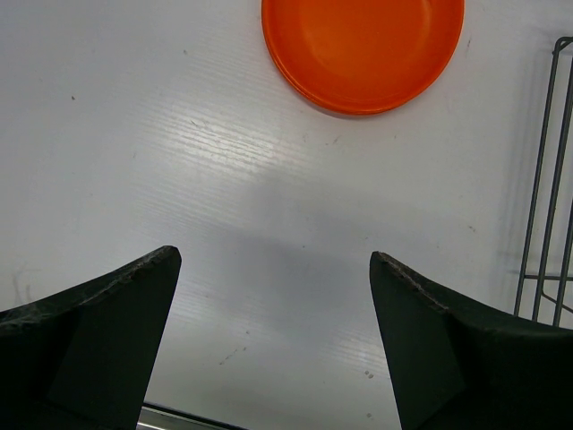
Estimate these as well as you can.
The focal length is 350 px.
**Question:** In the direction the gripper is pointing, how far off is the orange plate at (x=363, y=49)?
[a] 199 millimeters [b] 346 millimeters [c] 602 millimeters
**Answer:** [a]

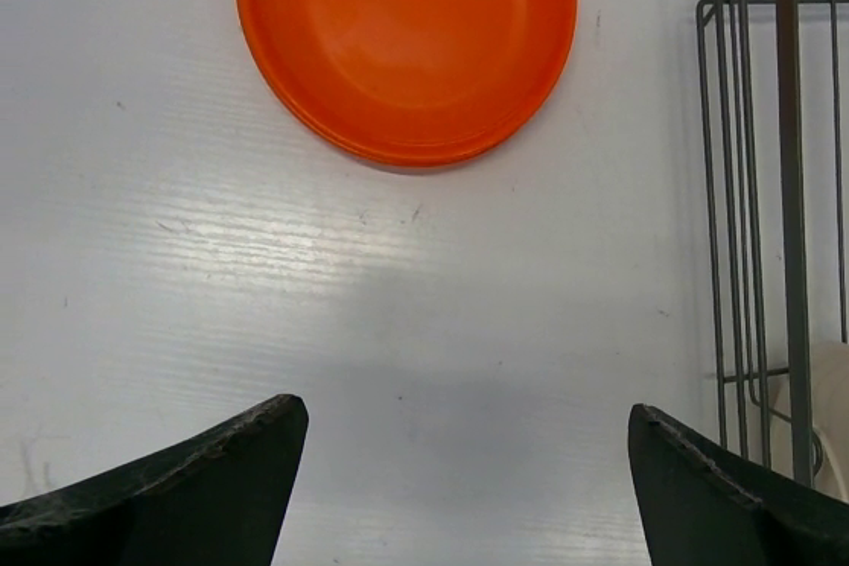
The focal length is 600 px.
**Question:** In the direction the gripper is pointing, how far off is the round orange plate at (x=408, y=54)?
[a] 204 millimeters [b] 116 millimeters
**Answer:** [a]

